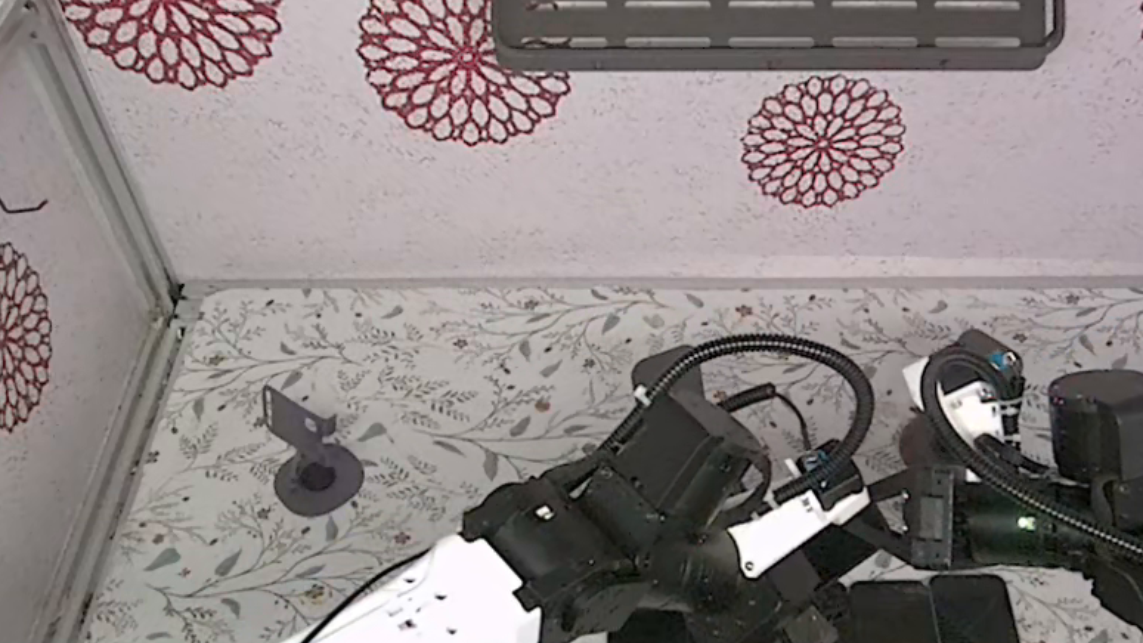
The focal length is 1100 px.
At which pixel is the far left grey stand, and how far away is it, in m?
(322, 476), 1.064 m
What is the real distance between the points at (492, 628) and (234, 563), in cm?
59.1
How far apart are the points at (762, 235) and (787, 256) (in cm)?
4.3
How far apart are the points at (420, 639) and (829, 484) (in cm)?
27.0
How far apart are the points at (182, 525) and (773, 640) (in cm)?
63.4
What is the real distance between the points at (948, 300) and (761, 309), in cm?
21.4
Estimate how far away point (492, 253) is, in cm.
126.1
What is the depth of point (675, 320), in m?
1.220
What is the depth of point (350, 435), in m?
1.111
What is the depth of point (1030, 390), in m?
1.150
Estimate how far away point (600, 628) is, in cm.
57.3
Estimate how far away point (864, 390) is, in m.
0.598
